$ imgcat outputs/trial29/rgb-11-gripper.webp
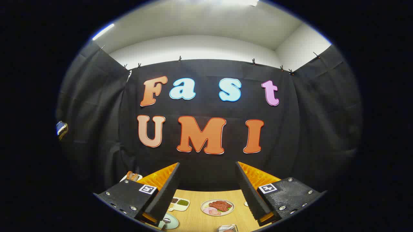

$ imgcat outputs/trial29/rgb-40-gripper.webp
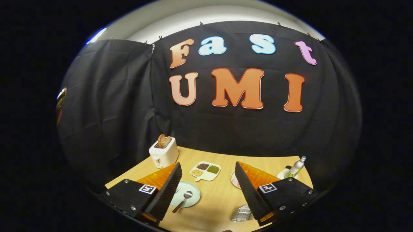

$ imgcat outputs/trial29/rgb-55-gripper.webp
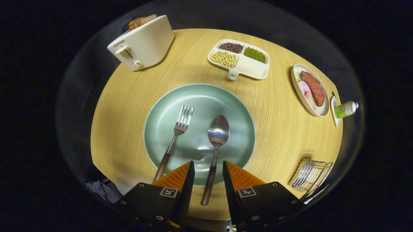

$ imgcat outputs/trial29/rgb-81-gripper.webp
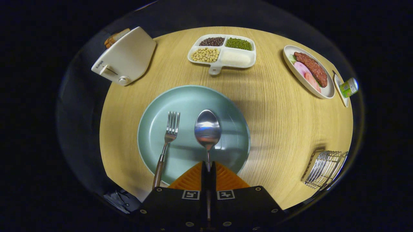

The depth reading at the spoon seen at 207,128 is 6.6 inches.
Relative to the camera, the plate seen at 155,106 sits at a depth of 7.3 inches.
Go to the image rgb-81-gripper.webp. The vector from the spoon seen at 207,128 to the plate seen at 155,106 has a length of 4.5 inches.
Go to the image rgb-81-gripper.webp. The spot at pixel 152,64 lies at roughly 10.0 inches from the camera.
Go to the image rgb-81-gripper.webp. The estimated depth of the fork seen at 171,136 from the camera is 7.4 inches.
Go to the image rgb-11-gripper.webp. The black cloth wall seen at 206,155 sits 28.8 inches from the camera.
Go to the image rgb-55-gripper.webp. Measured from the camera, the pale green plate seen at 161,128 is 7.7 inches away.
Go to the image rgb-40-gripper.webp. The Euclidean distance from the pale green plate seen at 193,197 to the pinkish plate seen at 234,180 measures 9.4 inches.
